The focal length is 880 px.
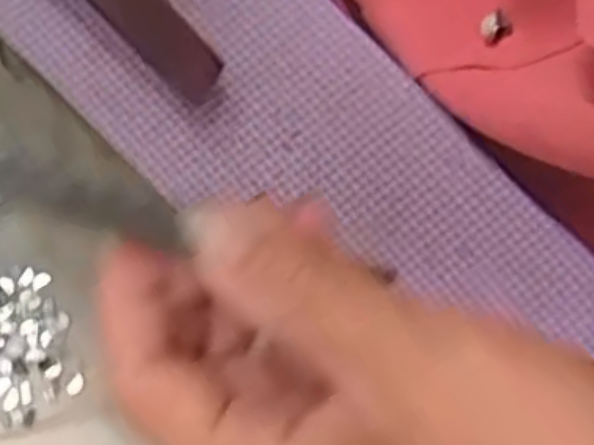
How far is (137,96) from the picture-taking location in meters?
0.313

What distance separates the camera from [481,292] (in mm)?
326

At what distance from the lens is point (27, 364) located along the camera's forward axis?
27.4 cm

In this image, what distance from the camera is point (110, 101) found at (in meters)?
0.309

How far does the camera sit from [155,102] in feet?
1.031

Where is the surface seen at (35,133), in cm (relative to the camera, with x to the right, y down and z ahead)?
(-8.8, -3.1, 29.2)

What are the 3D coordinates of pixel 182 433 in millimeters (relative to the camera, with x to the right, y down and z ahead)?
(-23, 42, 175)

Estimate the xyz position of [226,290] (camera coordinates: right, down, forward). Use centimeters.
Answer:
(-1.5, 1.4, 17.8)

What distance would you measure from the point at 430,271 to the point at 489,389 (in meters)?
0.154

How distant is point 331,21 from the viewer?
339mm

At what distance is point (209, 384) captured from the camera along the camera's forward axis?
182 mm

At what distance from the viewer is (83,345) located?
28.0 centimetres

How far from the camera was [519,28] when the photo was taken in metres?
0.335
